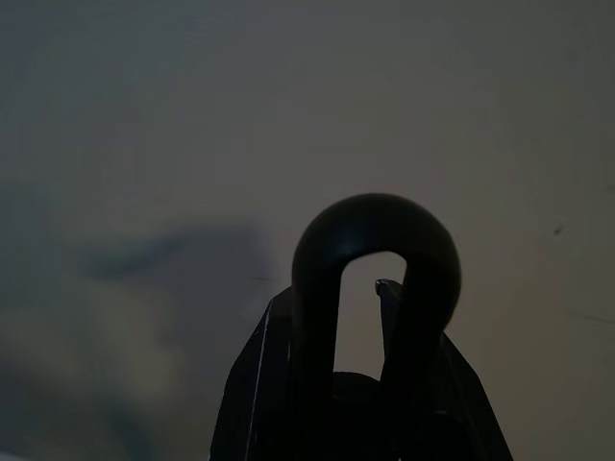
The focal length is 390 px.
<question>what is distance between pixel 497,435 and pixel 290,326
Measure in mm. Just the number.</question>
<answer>41</answer>
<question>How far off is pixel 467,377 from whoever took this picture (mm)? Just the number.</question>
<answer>72</answer>
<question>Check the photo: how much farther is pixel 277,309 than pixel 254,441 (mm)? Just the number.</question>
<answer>22</answer>
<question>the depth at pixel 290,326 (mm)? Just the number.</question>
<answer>79</answer>
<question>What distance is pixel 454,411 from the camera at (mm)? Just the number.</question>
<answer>67</answer>
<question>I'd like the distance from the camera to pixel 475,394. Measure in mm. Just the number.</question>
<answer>70</answer>
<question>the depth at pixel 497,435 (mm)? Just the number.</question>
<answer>66</answer>
